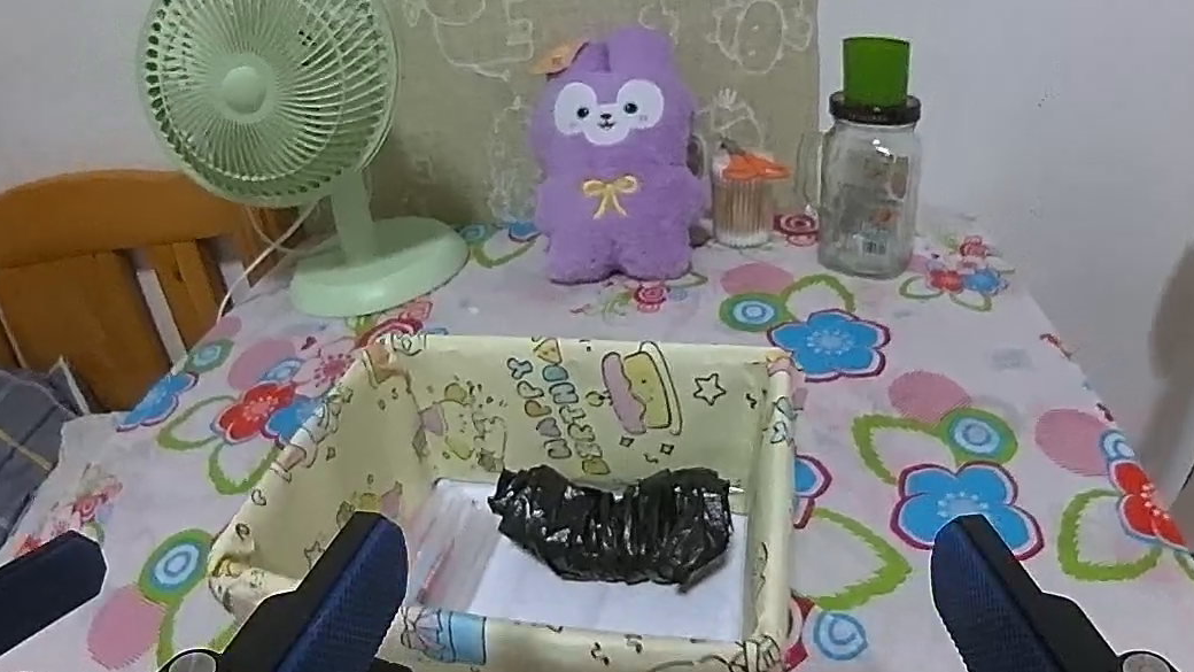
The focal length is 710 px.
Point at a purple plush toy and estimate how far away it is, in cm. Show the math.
Position in the image: (619, 201)
Edge pixels: (537, 158), (686, 152)
Size in the image = sqrt((686 - 537)^2 + (158 - 152)^2) = 149 px
True size ≈ 12.2 cm
Distance = focal length * true size / size in the image = 710 * 12.2 / 149 = 58.1 cm
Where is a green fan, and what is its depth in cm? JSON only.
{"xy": [269, 61], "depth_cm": 39.6}
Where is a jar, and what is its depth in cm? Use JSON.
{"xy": [868, 149], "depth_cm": 50.2}
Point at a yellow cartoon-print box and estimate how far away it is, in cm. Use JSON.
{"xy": [530, 663], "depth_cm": 18.2}
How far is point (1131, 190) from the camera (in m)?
0.631
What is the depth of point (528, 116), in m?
0.643
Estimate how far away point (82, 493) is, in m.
0.353
